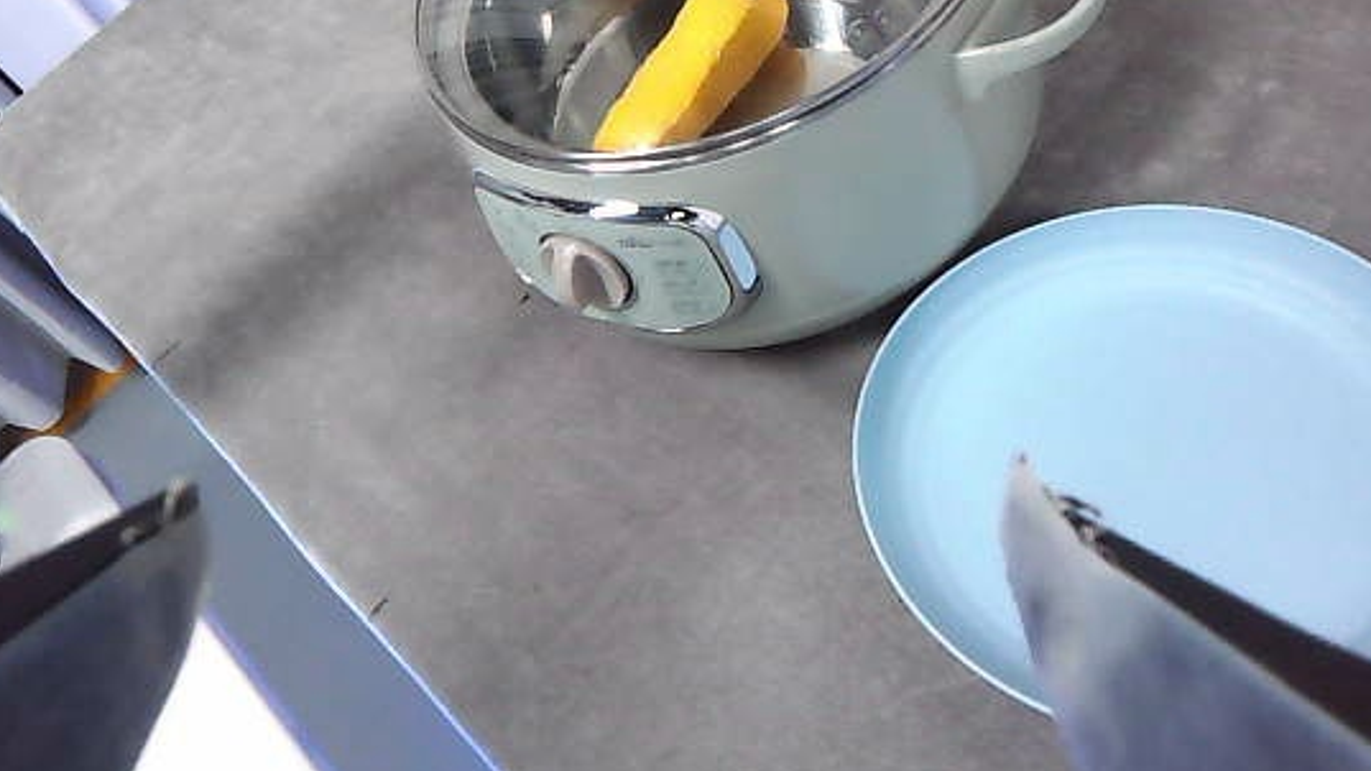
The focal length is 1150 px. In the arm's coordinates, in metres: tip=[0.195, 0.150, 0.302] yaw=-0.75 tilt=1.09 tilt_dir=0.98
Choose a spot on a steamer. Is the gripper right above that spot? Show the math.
Steamer: at (749, 95)
Going straight down, the gripper lands: below the image
Gap right in the image: about -0.005 m
Gap up in the image: about 0.329 m
Image right, in the arm's axes = (cos(yaw), sin(yaw)) = (cos(-0.75), sin(-0.75)) = (0.732, -0.682)
Image up, in the arm's axes = (-sin(yaw), cos(yaw)) = (0.682, 0.732)
Move = gap right * image right + gap up * image up = -0.005 * (0.732, -0.682) + 0.329 * (0.682, 0.732) = (0.221, 0.244) m
Target = tip + move = (0.195, 0.150) + (0.221, 0.244) = (0.416, 0.394) m
Distance to move = sqrt(0.221^2 + 0.244^2) = 0.329 m
Lined up (within 0.02 m)? 0.329 >= 0.02, so no
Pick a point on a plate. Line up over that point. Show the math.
Plate: at (1157, 425)
Going straight down, the gripper lands: below the image
Gap right in the image: about 0.121 m
Gap up in the image: about 0.161 m
Image right, in the arm's axes = (cos(yaw), sin(yaw)) = (cos(-0.75), sin(-0.75)) = (0.732, -0.682)
Image up, in the arm's axes = (-sin(yaw), cos(yaw)) = (0.682, 0.732)
Move = gap right * image right + gap up * image up = 0.121 * (0.732, -0.682) + 0.161 * (0.682, 0.732) = (0.198, 0.035) m
Target = tip + move = (0.195, 0.150) + (0.198, 0.035) = (0.393, 0.185) m
Distance to move = sqrt(0.198^2 + 0.035^2) = 0.201 m
Already lined up (within 0.02 m)? 0.201 >= 0.02, so no
